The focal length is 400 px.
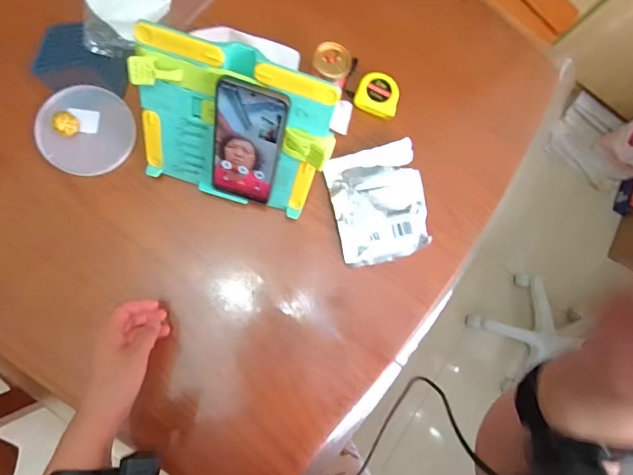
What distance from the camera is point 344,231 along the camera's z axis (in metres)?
0.54

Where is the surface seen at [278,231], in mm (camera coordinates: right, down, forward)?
(-51, -8, 546)

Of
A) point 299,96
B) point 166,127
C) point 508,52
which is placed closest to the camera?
point 299,96

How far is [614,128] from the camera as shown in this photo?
1192mm

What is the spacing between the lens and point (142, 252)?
1.690 ft

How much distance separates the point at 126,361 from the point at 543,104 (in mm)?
638

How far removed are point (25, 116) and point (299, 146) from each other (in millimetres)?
374

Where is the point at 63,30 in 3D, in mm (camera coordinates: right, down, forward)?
(-325, -266, 514)

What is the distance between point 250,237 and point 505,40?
0.48 metres

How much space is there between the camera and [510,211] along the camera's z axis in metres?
1.46

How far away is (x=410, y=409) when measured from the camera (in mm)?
1129

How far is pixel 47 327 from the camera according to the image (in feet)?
1.61

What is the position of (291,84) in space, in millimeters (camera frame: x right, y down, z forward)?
(-25, -151, 395)

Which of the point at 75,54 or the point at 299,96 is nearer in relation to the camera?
the point at 299,96

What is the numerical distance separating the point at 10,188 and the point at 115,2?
0.889ft

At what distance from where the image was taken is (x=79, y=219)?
509mm

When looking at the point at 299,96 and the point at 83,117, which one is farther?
the point at 83,117

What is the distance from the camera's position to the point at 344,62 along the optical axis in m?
0.52

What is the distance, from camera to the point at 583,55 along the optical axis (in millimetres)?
1105

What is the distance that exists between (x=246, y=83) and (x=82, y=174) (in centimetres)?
27.1

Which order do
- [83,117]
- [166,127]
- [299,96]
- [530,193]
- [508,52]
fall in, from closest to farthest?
[299,96] → [166,127] → [83,117] → [508,52] → [530,193]

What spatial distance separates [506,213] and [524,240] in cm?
11.3
